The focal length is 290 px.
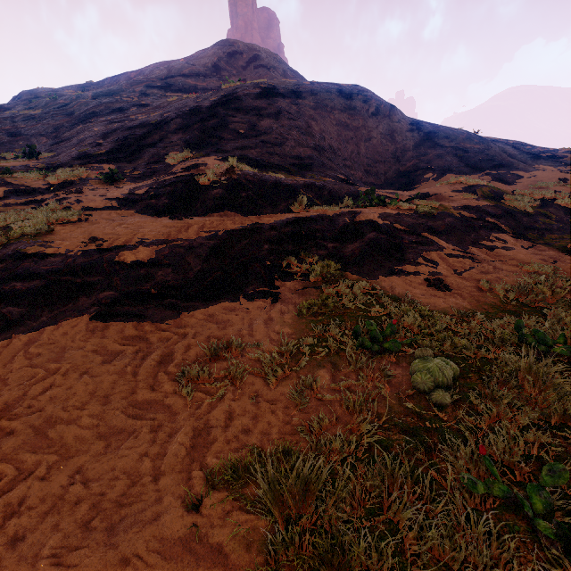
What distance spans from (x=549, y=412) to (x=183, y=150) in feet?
41.7

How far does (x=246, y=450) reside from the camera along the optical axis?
6.92 ft

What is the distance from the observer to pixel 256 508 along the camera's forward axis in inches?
66.3

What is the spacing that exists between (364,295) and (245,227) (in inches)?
111

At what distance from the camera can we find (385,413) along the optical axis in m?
2.24

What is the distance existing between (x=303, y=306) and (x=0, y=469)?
336 centimetres

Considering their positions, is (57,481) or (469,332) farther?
(469,332)

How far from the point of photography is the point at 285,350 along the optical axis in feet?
10.9

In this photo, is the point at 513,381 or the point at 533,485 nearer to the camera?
the point at 533,485

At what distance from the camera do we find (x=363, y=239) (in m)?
6.12

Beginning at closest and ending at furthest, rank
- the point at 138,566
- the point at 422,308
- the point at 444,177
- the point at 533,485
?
1. the point at 138,566
2. the point at 533,485
3. the point at 422,308
4. the point at 444,177

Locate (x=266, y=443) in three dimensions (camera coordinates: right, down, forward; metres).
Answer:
(-0.15, 1.20, 2.16)

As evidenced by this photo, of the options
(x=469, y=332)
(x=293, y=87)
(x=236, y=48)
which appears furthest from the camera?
(x=236, y=48)

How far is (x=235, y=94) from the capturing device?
1452 centimetres

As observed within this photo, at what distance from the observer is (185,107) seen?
46.7ft

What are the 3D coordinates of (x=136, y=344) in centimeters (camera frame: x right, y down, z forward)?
(-190, 76, 366)

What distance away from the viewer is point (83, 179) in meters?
9.40

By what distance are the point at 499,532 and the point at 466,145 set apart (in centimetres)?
2042

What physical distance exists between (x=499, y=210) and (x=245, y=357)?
9523 millimetres

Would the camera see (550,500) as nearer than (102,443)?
Yes

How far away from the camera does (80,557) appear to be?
4.87ft

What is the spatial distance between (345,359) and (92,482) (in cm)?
239

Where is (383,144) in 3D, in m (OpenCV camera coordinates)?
(5.70, -8.20, 16.66)
